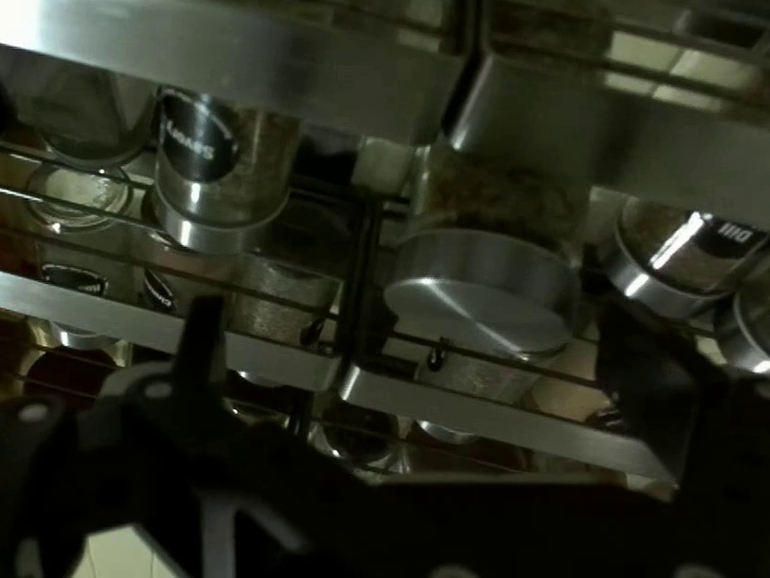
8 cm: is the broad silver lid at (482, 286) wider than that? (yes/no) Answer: No
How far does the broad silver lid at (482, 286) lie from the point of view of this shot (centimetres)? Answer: 14.7 cm
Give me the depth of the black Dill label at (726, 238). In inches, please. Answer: 8.0 in
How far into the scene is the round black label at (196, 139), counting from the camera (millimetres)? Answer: 186 mm
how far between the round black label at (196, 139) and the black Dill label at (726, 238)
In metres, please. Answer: 0.156 m
